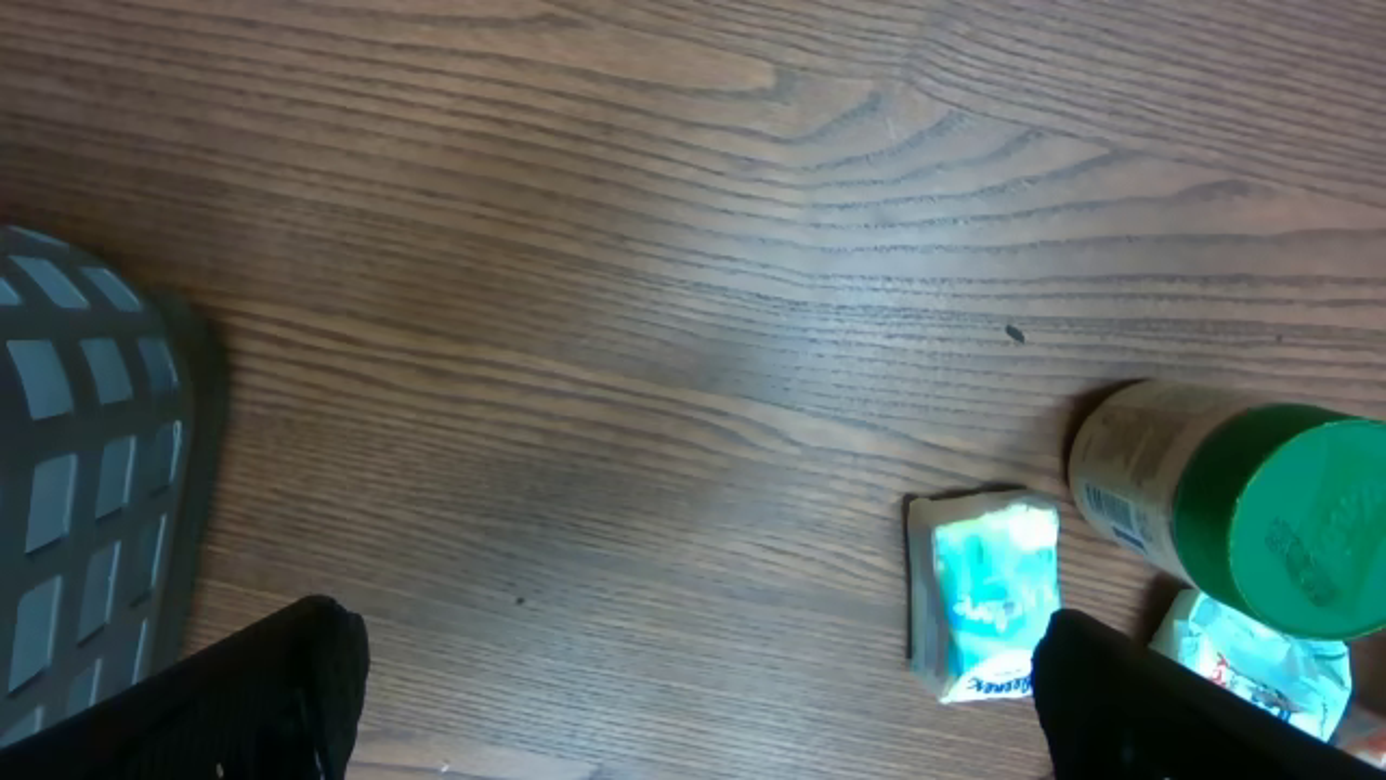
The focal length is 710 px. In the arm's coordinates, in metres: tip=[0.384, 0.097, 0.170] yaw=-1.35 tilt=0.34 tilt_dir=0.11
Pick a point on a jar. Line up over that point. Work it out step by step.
Jar: pixel (1224, 477)
Where the gripper would land: (674, 426)
Gap right in the picture ≈ 0.157 m
Gap up in the picture ≈ -0.002 m
Picture right, in the arm's axes = (cos(yaw), sin(yaw)) = (cos(-1.35), sin(-1.35)) = (0.219, -0.976)
Picture up, in the arm's axes = (-sin(yaw), cos(yaw)) = (0.976, 0.219)
Move = gap right * picture right + gap up * picture up = 0.157 * (0.219, -0.976) + (-0.002) * (0.976, 0.219) = (0.032, -0.154) m
Target = tip + move = (0.384, 0.097) + (0.032, -0.154) = (0.416, -0.057) m
Distance to move = sqrt(0.032^2 + (-0.154)^2) = 0.157 m
Already lined up (within 0.02 m)? 0.157 >= 0.02, so no
